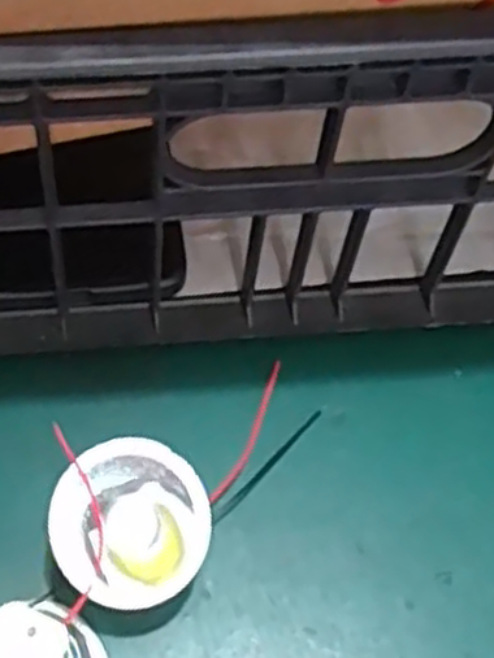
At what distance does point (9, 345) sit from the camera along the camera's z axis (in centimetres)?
31.5

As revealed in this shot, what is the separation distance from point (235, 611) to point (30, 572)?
2.42 inches

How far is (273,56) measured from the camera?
0.22 m

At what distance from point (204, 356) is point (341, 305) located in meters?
0.05

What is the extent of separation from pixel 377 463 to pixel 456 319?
0.06 metres

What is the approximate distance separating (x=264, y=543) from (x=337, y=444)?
42 mm

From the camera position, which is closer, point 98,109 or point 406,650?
point 98,109

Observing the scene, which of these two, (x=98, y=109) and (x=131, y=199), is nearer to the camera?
(x=98, y=109)

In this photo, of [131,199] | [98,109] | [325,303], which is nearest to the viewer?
[98,109]

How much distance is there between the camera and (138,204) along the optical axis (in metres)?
0.28

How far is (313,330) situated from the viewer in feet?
1.09

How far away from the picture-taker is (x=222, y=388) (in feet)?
1.07

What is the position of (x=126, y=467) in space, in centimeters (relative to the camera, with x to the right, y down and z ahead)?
(-3.5, 4.0, 27.1)

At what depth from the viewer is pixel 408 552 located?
0.30 metres

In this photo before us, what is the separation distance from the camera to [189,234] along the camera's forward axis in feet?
1.13

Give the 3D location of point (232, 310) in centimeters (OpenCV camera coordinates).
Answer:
(-0.6, -0.7, 32.9)

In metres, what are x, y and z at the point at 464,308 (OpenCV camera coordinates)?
(0.076, -0.009, 0.340)

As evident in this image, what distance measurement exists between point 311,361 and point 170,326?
50 mm

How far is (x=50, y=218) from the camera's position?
0.27 metres

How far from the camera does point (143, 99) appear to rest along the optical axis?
0.23 m

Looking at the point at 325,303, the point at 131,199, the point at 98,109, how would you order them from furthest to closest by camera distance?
the point at 325,303 → the point at 131,199 → the point at 98,109

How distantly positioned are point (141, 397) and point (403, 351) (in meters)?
0.09
